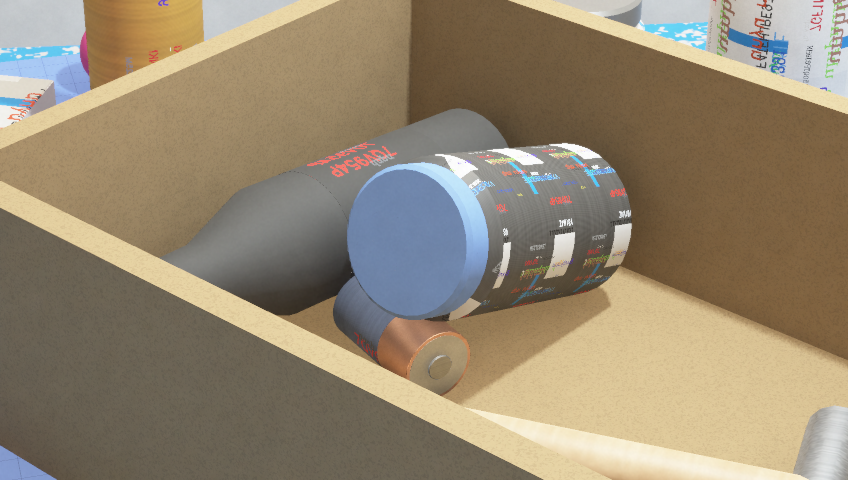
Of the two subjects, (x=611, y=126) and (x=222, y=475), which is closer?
(x=222, y=475)

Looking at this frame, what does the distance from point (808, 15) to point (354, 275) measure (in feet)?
0.820

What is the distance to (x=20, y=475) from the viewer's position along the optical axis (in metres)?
0.804

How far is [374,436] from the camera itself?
0.654 metres

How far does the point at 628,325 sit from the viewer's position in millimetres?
902

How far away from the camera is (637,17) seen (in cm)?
97.8

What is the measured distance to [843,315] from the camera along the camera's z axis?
2.857ft

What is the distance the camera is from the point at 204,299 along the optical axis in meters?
0.696

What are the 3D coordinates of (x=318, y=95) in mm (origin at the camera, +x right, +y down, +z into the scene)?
(-50, -69, 939)

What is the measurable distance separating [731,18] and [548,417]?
23.2 centimetres

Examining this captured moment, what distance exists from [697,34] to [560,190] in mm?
368

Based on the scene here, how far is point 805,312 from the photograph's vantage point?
0.884 meters

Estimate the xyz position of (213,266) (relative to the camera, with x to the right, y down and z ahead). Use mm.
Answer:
(-88, 11, 827)

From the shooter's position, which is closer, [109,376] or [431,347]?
[109,376]

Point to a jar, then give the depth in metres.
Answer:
(487, 230), 0.806 metres

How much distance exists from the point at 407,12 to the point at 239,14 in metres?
0.518

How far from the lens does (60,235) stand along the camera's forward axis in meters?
0.733

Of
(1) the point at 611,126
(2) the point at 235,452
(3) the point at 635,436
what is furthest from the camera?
(1) the point at 611,126
